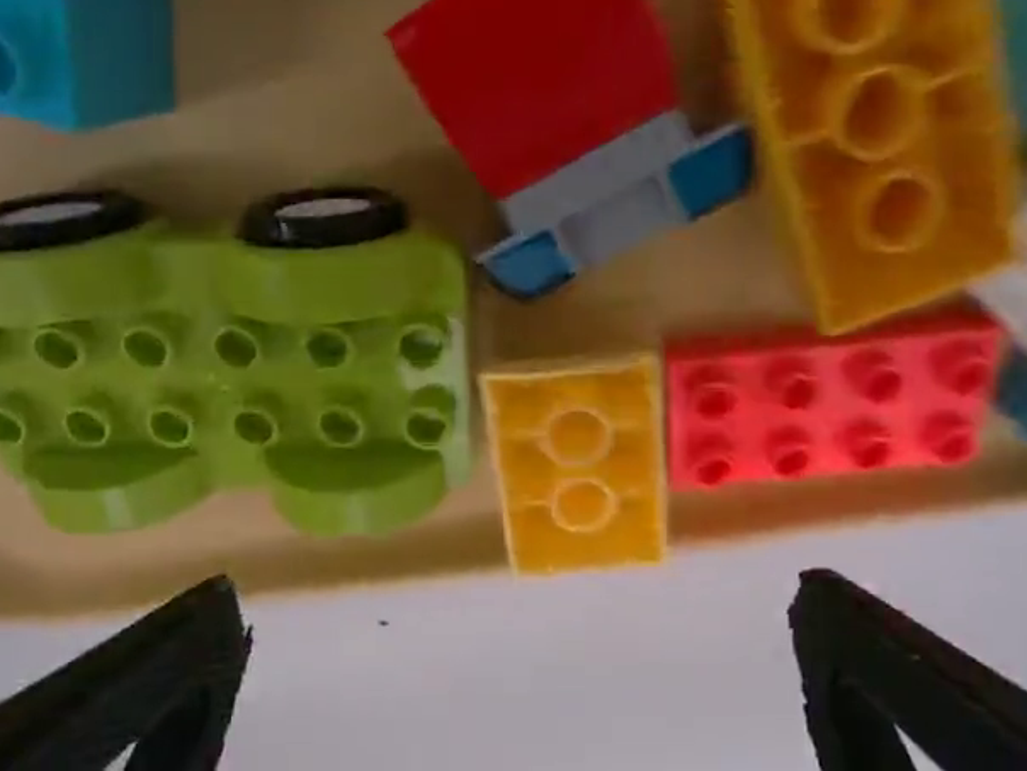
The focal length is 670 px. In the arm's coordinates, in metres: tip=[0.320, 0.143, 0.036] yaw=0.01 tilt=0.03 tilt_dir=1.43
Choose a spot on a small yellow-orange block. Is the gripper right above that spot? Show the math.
Small yellow-orange block: pixel (575, 467)
Where the gripper would land: (519, 469)
Offset right in the picture ~ 0.011 m
Offset up in the picture ~ 0.001 m
Picture right, in the arm's axes = (cos(yaw), sin(yaw)) = (cos(0.01), sin(0.01)) = (1.000, 0.010)
Picture up, in the arm's axes = (-sin(yaw), cos(yaw)) = (-0.010, 1.000)
Move = offset right * picture right + offset up * picture up = 0.011 * (1.000, 0.010) + 0.001 * (-0.010, 1.000) = (0.011, 0.001) m
Goal = tip + move = (0.320, 0.143) + (0.011, 0.001) = (0.331, 0.144) m
Distance to move = sqrt(0.011**2 + 0.001**2) = 0.011 m
Lined up (within 0.02 m)? 0.011 < 0.02, so yes
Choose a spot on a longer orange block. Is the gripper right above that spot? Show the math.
Longer orange block: pixel (878, 116)
Where the gripper would land: (519, 469)
Offset right in the picture ~ 0.055 m
Offset up in the picture ~ 0.064 m
Picture right, in the arm's axes = (cos(yaw), sin(yaw)) = (cos(0.01), sin(0.01)) = (1.000, 0.010)
Picture up, in the arm's axes = (-sin(yaw), cos(yaw)) = (-0.010, 1.000)
Move = offset right * picture right + offset up * picture up = 0.055 * (1.000, 0.010) + 0.064 * (-0.010, 1.000) = (0.054, 0.065) m
Goal = tip + move = (0.320, 0.143) + (0.054, 0.065) = (0.374, 0.208) m
Distance to move = sqrt(0.054**2 + 0.065**2) = 0.085 m
Lined up (within 0.02 m)? 0.085 >= 0.02, so no
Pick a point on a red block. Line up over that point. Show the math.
Red block: pixel (830, 400)
Where the gripper would land: (519, 469)
Offset right in the picture ~ 0.063 m
Offset up in the picture ~ 0.010 m
Picture right, in the arm's axes = (cos(yaw), sin(yaw)) = (cos(0.01), sin(0.01)) = (1.000, 0.010)
Picture up, in the arm's axes = (-sin(yaw), cos(yaw)) = (-0.010, 1.000)
Move = offset right * picture right + offset up * picture up = 0.063 * (1.000, 0.010) + 0.010 * (-0.010, 1.000) = (0.063, 0.011) m
Goal = tip + move = (0.320, 0.143) + (0.063, 0.011) = (0.383, 0.154) m
Distance to move = sqrt(0.063**2 + 0.011**2) = 0.064 m
Lined up already (within 0.02 m)? 0.064 >= 0.02, so no
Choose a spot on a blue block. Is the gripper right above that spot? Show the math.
Blue block: pixel (79, 41)
Where the gripper would land: (519, 469)
Offset right in the picture ~ -0.060 m
Offset up in the picture ~ 0.075 m
Picture right, in the arm's axes = (cos(yaw), sin(yaw)) = (cos(0.01), sin(0.01)) = (1.000, 0.010)
Picture up, in the arm's axes = (-sin(yaw), cos(yaw)) = (-0.010, 1.000)
Move = offset right * picture right + offset up * picture up = -0.060 * (1.000, 0.010) + 0.075 * (-0.010, 1.000) = (-0.061, 0.074) m
Goal = tip + move = (0.320, 0.143) + (-0.061, 0.074) = (0.259, 0.217) m
Distance to move = sqrt((-0.061)**2 + 0.074**2) = 0.096 m
Lined up (within 0.02 m)? 0.096 >= 0.02, so no
